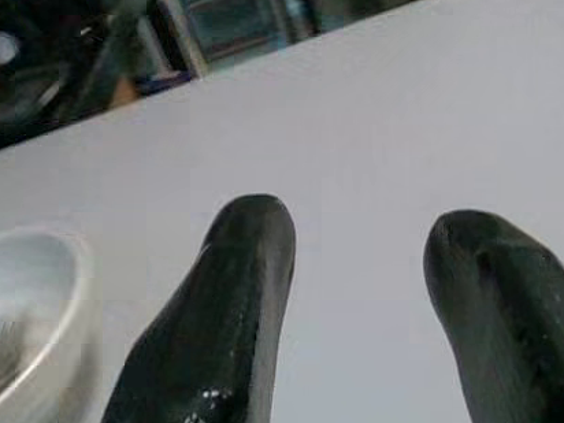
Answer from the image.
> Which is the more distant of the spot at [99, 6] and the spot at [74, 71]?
The spot at [99, 6]
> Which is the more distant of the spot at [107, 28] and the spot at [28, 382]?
The spot at [107, 28]
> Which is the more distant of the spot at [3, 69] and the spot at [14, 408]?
The spot at [3, 69]
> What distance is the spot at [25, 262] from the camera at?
0.330 m
